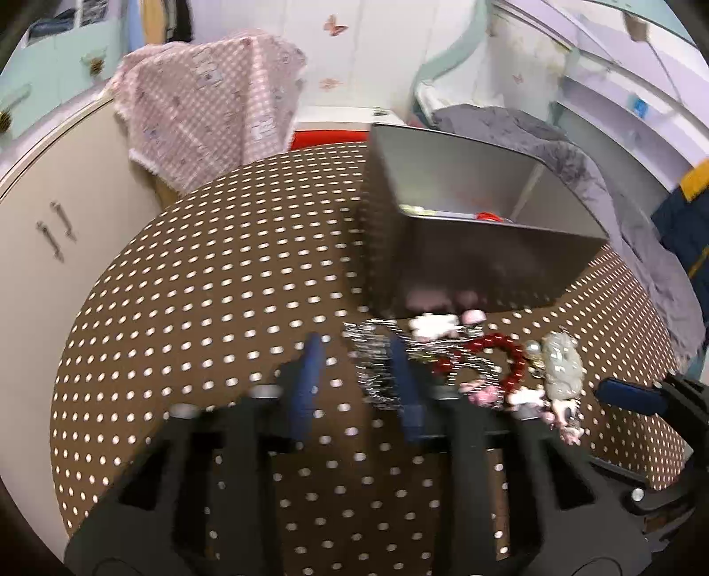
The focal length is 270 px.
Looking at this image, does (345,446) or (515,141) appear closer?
(345,446)

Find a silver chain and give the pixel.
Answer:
(369, 376)

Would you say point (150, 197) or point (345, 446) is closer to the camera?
point (345, 446)

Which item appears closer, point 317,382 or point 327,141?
point 317,382

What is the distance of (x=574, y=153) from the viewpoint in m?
0.697

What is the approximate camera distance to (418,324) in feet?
0.442

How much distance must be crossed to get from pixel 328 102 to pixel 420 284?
1560 mm

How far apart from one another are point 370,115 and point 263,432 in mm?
1498

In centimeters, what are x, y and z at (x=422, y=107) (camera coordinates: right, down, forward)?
(35.8, -90.0, 125.4)

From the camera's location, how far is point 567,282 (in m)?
0.139

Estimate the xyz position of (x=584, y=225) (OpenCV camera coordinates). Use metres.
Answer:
(0.150, -0.032, 0.131)

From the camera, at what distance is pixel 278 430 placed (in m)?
0.066

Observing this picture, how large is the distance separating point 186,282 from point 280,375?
9.4 centimetres

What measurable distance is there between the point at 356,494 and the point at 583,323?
0.637 ft

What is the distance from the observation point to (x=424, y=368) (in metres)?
0.092

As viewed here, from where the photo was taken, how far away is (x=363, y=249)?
0.567 feet

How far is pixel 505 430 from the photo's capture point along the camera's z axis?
2.43 inches

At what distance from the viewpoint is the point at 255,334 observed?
126 mm
